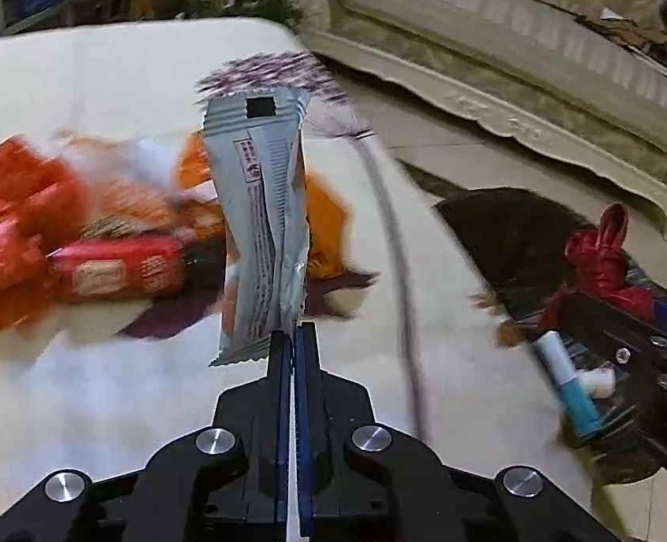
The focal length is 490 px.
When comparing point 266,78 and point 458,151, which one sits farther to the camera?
point 458,151

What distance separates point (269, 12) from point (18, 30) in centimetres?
77.0

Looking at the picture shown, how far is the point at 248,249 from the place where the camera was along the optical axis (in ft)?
0.358

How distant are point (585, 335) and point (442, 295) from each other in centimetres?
8.1

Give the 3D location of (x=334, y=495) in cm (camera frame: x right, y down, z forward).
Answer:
(0.1, 3.7, 7.3)

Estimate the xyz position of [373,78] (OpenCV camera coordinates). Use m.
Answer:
(0.159, -0.712, 1.697)

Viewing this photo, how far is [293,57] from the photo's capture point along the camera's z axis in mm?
359

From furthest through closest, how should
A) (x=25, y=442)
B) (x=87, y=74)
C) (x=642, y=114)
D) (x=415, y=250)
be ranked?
1. (x=642, y=114)
2. (x=87, y=74)
3. (x=415, y=250)
4. (x=25, y=442)

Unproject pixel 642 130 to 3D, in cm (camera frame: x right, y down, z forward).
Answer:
(99.8, -41.6, 126.7)

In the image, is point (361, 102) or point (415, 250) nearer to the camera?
point (415, 250)

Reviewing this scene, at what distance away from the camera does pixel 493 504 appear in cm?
7.1

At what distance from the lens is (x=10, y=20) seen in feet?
3.265

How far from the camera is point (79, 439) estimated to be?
0.144 metres

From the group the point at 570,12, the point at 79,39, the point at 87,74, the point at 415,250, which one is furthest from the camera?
the point at 570,12

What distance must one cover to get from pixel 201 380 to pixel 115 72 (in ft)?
0.809

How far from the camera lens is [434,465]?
2.97 inches

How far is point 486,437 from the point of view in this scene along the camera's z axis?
180 mm

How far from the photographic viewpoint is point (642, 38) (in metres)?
1.266

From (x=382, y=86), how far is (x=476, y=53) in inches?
16.57

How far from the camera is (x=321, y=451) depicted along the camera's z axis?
0.081 m

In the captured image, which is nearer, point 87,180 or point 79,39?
point 87,180

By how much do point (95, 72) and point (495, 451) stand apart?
33.9cm

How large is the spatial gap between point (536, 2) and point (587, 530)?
176.9 centimetres
